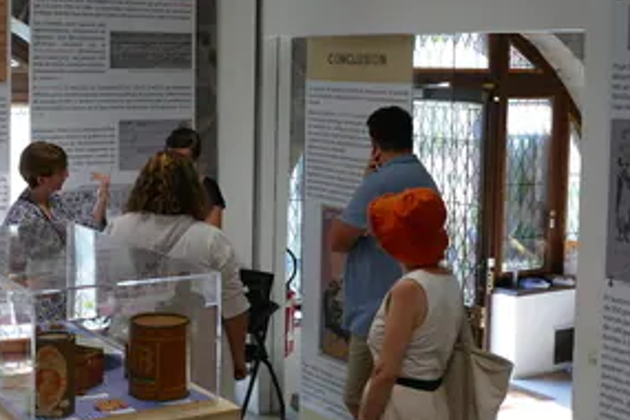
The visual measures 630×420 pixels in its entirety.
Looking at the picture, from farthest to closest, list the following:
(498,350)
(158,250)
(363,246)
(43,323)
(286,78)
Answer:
(498,350)
(286,78)
(363,246)
(158,250)
(43,323)

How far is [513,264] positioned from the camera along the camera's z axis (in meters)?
7.56

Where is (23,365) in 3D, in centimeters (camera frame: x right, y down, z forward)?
(-81, 43, 294)

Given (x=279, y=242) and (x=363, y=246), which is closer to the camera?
(x=363, y=246)

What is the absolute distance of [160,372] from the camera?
3125mm

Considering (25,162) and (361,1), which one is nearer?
(25,162)

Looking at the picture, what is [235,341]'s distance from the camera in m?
4.48

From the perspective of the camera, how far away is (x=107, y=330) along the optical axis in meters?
3.06

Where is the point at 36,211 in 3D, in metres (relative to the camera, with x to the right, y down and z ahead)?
(-1.16, 0.01, 4.36)

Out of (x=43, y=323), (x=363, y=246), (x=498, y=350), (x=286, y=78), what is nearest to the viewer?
(x=43, y=323)

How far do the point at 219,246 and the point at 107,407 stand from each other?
1013mm

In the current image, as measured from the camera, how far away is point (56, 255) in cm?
347

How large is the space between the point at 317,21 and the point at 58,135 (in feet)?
5.28

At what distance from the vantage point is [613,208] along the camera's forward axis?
4112 millimetres

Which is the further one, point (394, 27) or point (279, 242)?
point (279, 242)

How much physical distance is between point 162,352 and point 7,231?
1.15m

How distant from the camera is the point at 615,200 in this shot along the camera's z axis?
4.10m

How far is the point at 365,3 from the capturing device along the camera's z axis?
5332mm

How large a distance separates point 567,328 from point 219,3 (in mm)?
3294

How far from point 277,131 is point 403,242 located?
2.86 meters

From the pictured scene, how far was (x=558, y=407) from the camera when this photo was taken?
22.3 feet

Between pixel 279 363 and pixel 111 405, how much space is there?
10.6 feet

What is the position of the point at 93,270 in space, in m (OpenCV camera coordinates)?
(-0.66, 0.18, 3.15)
